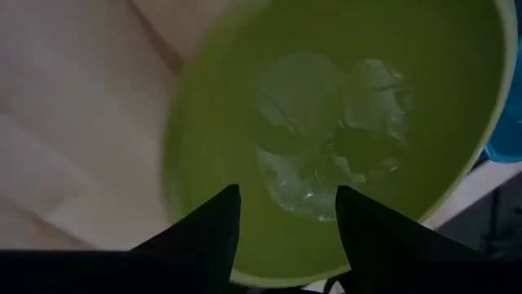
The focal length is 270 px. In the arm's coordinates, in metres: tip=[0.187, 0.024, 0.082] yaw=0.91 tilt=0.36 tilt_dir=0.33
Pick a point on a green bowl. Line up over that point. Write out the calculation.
Green bowl: pixel (342, 106)
Where the gripper would land: (238, 108)
Offset right in the picture ≈ 0.078 m
Offset up in the picture ≈ -0.004 m
Picture right, in the arm's axes = (cos(yaw), sin(yaw)) = (cos(0.91), sin(0.91)) = (0.614, 0.790)
Picture up, in the arm's axes = (-sin(yaw), cos(yaw)) = (-0.790, 0.614)
Move = offset right × picture right + offset up × picture up = 0.078 × (0.614, 0.790) + (-0.004) × (-0.790, 0.614) = (0.051, 0.059) m
Goal = tip + move = (0.187, 0.024) + (0.051, 0.059) = (0.238, 0.083) m
Length of the move = √(0.051² + 0.059²) = 0.078 m
Already lined up (within 0.02 m)? 0.078 ≥ 0.02, so no
